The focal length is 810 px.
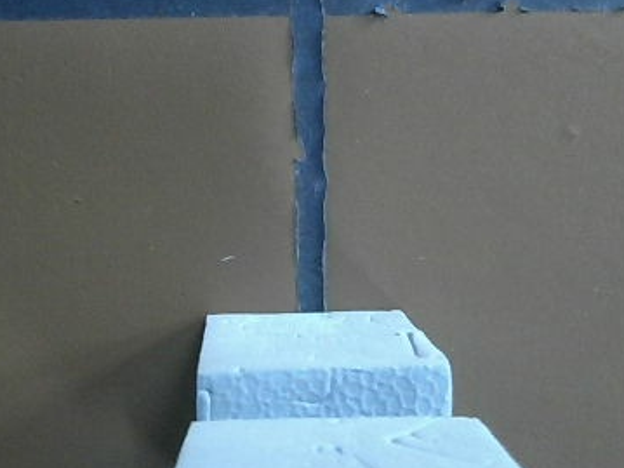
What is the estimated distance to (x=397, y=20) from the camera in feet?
0.780

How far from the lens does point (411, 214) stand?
24.6 cm

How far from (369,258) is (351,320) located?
2.2cm

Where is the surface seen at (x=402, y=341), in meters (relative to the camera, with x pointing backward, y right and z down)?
(-0.212, 0.023, 0.028)

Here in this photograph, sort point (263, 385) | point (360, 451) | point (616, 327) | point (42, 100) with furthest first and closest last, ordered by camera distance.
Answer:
point (616, 327) > point (42, 100) > point (263, 385) > point (360, 451)

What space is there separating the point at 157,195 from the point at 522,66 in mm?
116

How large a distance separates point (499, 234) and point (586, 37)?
0.064m

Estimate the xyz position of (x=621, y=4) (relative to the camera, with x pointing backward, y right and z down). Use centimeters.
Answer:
(-24.3, 9.3, -6.9)

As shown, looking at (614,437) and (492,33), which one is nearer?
(492,33)

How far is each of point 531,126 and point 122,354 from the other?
0.464 ft

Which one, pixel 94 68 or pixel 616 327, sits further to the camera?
pixel 616 327

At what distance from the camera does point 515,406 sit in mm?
258

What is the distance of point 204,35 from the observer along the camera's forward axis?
233mm

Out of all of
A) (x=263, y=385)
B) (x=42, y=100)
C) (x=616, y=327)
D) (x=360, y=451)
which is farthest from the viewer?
(x=616, y=327)

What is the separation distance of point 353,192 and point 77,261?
0.085m

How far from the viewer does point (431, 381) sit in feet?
0.623

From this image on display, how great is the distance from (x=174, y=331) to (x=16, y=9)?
105 mm

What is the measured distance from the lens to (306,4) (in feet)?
0.770

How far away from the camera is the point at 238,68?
23.6 cm

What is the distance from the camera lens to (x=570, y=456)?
26.2 centimetres

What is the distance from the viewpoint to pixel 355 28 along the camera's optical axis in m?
0.237

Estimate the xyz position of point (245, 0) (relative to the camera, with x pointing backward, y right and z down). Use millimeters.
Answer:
(-233, -19, -68)

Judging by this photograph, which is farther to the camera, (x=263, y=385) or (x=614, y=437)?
(x=614, y=437)
